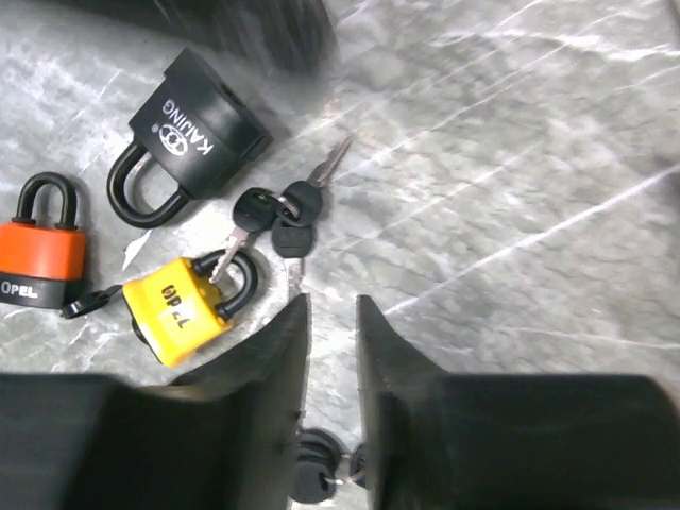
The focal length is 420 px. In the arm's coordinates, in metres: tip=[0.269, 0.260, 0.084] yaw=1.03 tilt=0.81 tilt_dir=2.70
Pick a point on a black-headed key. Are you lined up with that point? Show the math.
Black-headed key: pixel (291, 241)
Going straight down, the gripper lands at: (354, 276)
Gap right in the picture ~ -0.032 m
Gap up in the picture ~ 0.019 m
Picture right, in the arm's axes = (cos(yaw), sin(yaw)) = (cos(1.03), sin(1.03)) = (0.515, 0.857)
Picture up, in the arm's axes = (-sin(yaw), cos(yaw)) = (-0.857, 0.515)
Move = gap right * picture right + gap up * picture up = -0.032 * (0.515, 0.857) + 0.019 * (-0.857, 0.515) = (-0.033, -0.018) m
New position = tip + move = (0.269, 0.260) + (-0.033, -0.018) = (0.236, 0.242) m
Length of the move = sqrt((-0.033)**2 + (-0.018)**2) = 0.038 m
Lined up (within 0.02 m)? 0.038 >= 0.02, so no
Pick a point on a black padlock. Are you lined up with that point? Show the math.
Black padlock: pixel (199, 132)
Going straight down, the gripper lands at: (354, 276)
Gap right in the picture ~ -0.072 m
Gap up in the picture ~ 0.073 m
Picture right, in the arm's axes = (cos(yaw), sin(yaw)) = (cos(1.03), sin(1.03)) = (0.515, 0.857)
Picture up, in the arm's axes = (-sin(yaw), cos(yaw)) = (-0.857, 0.515)
Move = gap right * picture right + gap up * picture up = -0.072 * (0.515, 0.857) + 0.073 * (-0.857, 0.515) = (-0.100, -0.024) m
New position = tip + move = (0.269, 0.260) + (-0.100, -0.024) = (0.169, 0.236) m
Length of the move = sqrt((-0.100)**2 + (-0.024)**2) = 0.103 m
Lined up (within 0.02 m)? 0.103 >= 0.02, so no
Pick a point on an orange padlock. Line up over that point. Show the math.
Orange padlock: pixel (40, 257)
Going straight down, the gripper lands at: (354, 276)
Gap right in the picture ~ -0.163 m
Gap up in the picture ~ 0.012 m
Picture right, in the arm's axes = (cos(yaw), sin(yaw)) = (cos(1.03), sin(1.03)) = (0.515, 0.857)
Picture up, in the arm's axes = (-sin(yaw), cos(yaw)) = (-0.857, 0.515)
Move = gap right * picture right + gap up * picture up = -0.163 * (0.515, 0.857) + 0.012 * (-0.857, 0.515) = (-0.094, -0.134) m
New position = tip + move = (0.269, 0.260) + (-0.094, -0.134) = (0.175, 0.126) m
Length of the move = sqrt((-0.094)**2 + (-0.134)**2) = 0.164 m
Lined up before moving (within 0.02 m)? 0.164 >= 0.02, so no
